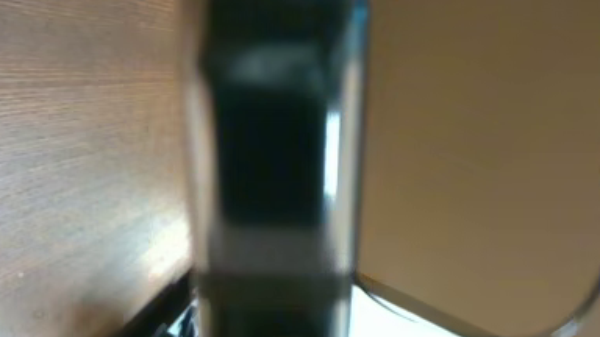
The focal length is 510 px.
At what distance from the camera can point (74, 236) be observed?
0.997 ft

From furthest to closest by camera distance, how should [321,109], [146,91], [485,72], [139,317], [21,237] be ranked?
[485,72]
[139,317]
[146,91]
[21,237]
[321,109]

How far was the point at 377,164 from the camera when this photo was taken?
3.055 feet

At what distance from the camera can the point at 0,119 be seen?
0.208 metres

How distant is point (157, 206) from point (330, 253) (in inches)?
14.78

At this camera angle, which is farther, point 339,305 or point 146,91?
point 146,91

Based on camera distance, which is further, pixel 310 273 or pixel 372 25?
pixel 372 25

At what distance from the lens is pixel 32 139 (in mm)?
233

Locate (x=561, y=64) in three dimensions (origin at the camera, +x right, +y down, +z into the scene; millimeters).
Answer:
(424, -168, 823)

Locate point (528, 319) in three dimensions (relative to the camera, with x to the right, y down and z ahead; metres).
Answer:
(0.413, 0.273, 0.907)

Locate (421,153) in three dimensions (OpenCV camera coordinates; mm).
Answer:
(215, -26, 906)

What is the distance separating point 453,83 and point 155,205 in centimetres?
62.0

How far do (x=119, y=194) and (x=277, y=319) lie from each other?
11.95 inches

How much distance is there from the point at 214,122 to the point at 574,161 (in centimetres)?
91.6

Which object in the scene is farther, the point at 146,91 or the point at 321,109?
the point at 146,91

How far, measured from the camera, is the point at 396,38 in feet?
2.878

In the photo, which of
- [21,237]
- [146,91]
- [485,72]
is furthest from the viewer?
[485,72]

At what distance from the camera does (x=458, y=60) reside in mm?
859

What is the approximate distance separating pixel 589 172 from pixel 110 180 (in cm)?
79.4

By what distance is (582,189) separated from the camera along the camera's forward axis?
0.847m

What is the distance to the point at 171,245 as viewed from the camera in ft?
1.587

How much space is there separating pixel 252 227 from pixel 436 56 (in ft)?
2.843

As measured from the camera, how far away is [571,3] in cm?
80.7
